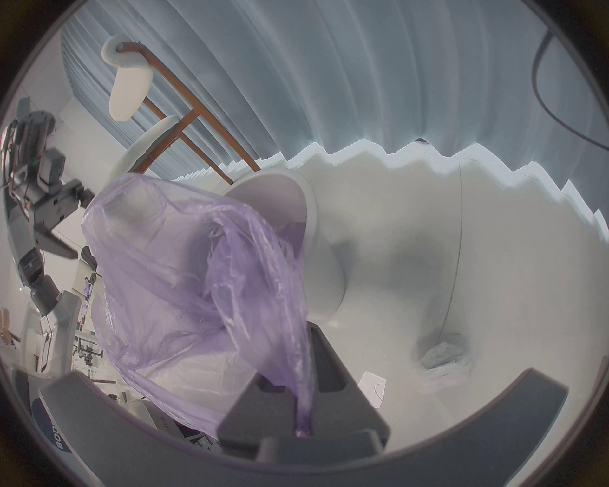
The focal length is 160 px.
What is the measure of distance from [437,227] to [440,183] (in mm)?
129

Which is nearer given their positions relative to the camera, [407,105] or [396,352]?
[396,352]

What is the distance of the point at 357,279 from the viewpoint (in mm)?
325

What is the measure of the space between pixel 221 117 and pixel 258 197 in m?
0.611

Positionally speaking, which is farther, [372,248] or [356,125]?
[356,125]

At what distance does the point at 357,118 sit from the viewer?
43.0 centimetres

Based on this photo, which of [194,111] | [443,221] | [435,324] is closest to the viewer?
[435,324]

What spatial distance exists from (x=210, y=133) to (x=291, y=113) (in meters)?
0.581

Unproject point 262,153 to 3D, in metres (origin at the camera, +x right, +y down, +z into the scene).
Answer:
(-0.197, -0.432, 0.708)

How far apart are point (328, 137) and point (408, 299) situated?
51.4cm

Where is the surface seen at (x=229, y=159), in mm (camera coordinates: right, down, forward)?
(-468, -534, 916)

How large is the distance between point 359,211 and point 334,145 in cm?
27.8

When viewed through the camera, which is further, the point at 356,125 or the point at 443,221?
the point at 356,125

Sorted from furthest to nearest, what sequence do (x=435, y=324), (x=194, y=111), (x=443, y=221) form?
1. (x=194, y=111)
2. (x=443, y=221)
3. (x=435, y=324)

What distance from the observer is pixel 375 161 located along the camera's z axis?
0.446 m

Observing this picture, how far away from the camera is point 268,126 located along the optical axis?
0.506 metres

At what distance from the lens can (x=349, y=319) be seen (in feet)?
0.966

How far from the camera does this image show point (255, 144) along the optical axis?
0.667 metres

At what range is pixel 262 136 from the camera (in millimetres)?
631

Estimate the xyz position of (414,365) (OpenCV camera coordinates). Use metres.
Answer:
(0.182, 0.198, 0.199)

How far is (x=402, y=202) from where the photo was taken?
348 mm

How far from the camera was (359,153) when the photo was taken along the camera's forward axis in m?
0.492

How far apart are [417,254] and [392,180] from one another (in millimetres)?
216
